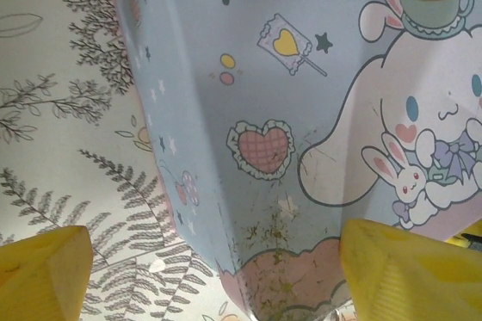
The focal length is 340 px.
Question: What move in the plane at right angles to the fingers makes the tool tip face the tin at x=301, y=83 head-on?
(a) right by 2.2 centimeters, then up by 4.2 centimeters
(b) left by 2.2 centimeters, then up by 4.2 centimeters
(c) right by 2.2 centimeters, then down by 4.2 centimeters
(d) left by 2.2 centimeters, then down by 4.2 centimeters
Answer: (a) right by 2.2 centimeters, then up by 4.2 centimeters

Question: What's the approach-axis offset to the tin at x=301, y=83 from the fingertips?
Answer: 1.3 centimeters

